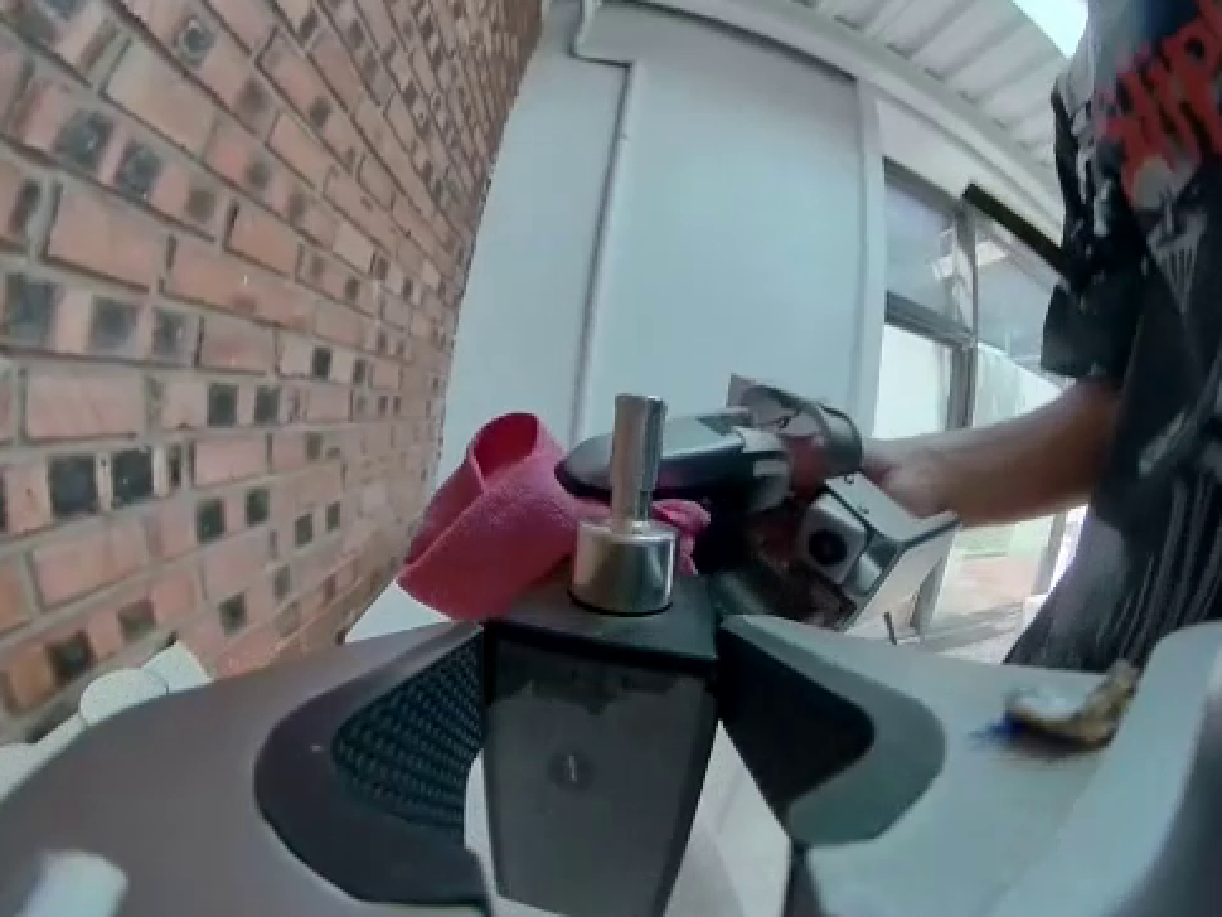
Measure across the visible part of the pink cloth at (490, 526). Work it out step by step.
Actual size ≈ 8.0 cm
Opposite edges: (418, 599), (563, 454)
Size in pixels = sqrt((563 - 418)^2 + (599 - 454)^2) = 205 px
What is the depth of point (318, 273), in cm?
39.9
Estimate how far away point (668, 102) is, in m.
1.061
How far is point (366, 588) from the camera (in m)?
0.636
